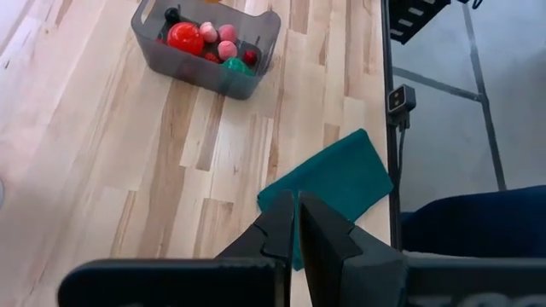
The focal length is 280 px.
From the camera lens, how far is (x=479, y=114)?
2040 millimetres

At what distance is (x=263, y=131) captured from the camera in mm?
461

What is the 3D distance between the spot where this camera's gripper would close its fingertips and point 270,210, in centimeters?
2.7

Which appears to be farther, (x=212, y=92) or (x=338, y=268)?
(x=212, y=92)

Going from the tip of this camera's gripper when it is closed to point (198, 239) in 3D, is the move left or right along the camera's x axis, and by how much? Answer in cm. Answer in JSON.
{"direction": "left", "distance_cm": 11.5}

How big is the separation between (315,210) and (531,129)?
2.92 m

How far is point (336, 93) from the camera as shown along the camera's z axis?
0.54 meters

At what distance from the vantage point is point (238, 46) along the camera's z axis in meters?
0.50

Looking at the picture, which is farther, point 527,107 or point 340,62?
point 527,107

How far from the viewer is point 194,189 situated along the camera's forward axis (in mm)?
399

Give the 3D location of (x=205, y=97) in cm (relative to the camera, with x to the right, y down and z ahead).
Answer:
(-11.3, -9.5, 44.9)

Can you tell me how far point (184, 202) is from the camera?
38.8 cm

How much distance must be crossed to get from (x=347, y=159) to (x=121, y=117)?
364 millimetres

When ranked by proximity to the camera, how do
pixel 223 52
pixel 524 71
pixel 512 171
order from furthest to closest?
pixel 524 71, pixel 512 171, pixel 223 52

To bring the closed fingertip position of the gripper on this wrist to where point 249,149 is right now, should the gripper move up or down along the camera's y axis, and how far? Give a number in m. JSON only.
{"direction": "up", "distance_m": 0.029}

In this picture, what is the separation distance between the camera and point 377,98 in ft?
1.85

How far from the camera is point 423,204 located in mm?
1613

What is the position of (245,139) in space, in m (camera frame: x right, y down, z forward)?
(-0.048, -0.027, 0.447)

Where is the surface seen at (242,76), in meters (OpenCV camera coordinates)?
(-0.046, -0.115, 0.398)

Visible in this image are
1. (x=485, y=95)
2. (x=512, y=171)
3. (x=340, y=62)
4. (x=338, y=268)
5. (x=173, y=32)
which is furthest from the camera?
(x=485, y=95)

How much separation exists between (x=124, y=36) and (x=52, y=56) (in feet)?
0.35

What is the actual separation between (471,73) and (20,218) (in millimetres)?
2729

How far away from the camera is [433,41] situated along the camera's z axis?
2.16 meters

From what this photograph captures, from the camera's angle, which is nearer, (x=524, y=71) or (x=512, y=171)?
(x=512, y=171)

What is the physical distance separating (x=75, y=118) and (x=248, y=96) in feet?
0.83

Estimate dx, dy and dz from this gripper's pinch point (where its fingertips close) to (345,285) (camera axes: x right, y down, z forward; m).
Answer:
(0.005, 0.008, -0.051)

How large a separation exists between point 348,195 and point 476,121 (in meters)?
2.08
